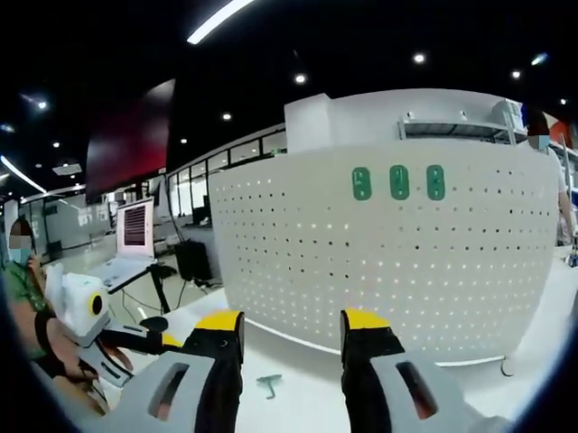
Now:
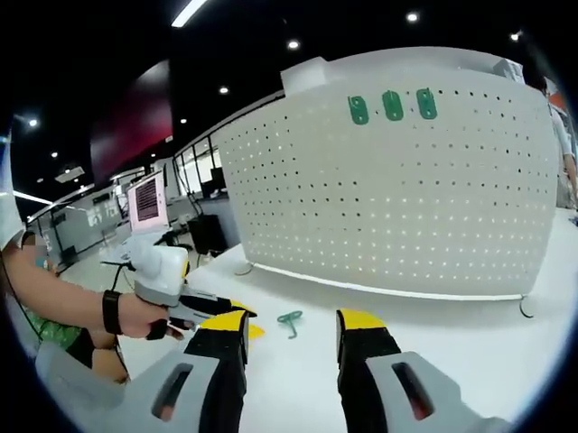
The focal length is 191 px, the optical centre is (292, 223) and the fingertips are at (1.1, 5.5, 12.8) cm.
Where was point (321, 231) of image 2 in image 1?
[306, 287]
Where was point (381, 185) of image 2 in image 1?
[376, 251]
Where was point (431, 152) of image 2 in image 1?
[433, 234]
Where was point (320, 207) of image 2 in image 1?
[308, 263]
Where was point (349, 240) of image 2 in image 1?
[335, 299]
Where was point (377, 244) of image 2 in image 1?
[364, 307]
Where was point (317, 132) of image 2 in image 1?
[314, 198]
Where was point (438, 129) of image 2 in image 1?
[444, 211]
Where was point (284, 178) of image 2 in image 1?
[275, 228]
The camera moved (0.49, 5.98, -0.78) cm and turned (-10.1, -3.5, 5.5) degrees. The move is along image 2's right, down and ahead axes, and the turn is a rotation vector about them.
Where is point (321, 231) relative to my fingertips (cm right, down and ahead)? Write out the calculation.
Match in image 1: (306, 287)
Lens distortion: too large to triangulate
Estimated depth ≈ 34.8 cm
Right of the camera = (x - centre x) · depth / focal length = (321 - 292) · 34.8 / 191 = 5.3 cm
Down from the camera = (y - centre y) · depth / focal length = (231 - 223) · 34.8 / 191 = 1.5 cm
From the fingertips = (right, down, depth) - fingertips = (5.3, 1.5, 34.8) - (1.1, 5.5, 12.8) = (4.2, -4.0, 22.0) cm
Is that point where the fingertips would close? no
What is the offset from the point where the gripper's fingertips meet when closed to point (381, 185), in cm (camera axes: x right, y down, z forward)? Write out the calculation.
Match in image 1: (376, 251)
Lens distortion: too large to triangulate
Estimated depth ≈ 25.6 cm
Right of the camera ≈ 13.2 cm
Down from the camera ≈ -5.6 cm
From the fingertips = (right, down, depth) - fingertips = (13.2, -5.6, 25.6) - (1.1, 5.5, 12.8) = (12.1, -11.1, 12.8) cm
Is that point where the fingertips would close? no
